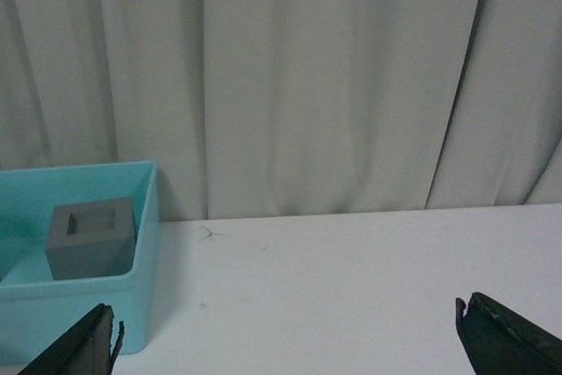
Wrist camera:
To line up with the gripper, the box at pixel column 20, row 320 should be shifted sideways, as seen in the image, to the right.
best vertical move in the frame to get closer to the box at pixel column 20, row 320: down
